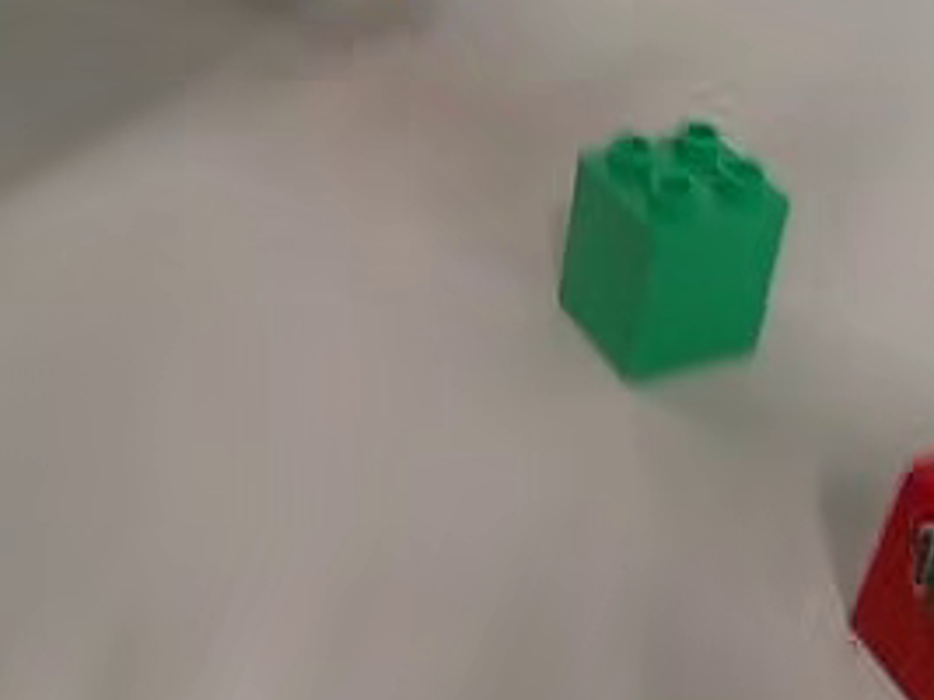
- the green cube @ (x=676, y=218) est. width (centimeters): 4.2
